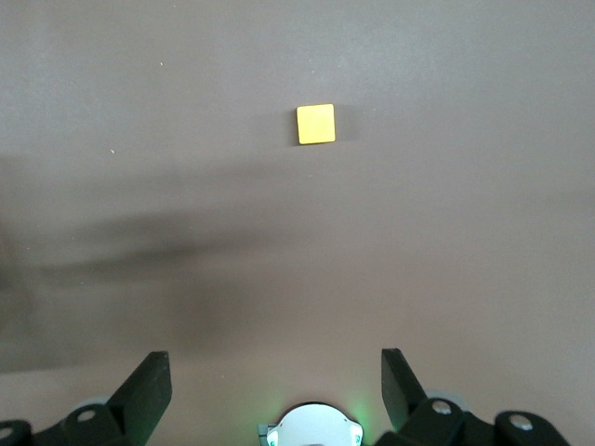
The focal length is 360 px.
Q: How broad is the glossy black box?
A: Glossy black box not found
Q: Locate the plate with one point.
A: Not visible
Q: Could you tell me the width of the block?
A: 5.2 centimeters
